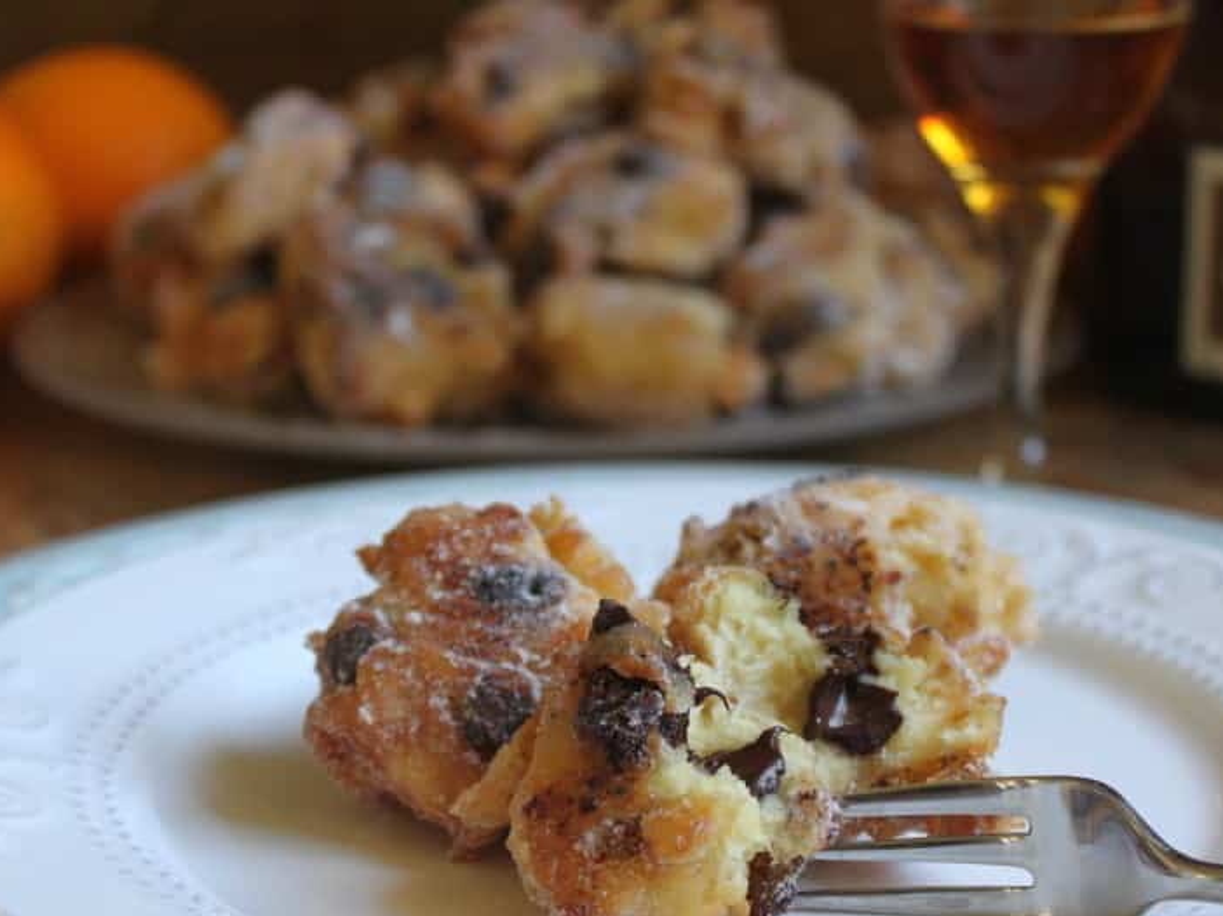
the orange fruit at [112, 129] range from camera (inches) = 33
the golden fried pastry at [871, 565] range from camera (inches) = 19
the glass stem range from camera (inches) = 27
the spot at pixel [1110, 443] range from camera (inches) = 30
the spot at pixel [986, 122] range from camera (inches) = 26
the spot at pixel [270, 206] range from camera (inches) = 29
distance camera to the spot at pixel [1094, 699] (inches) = 21
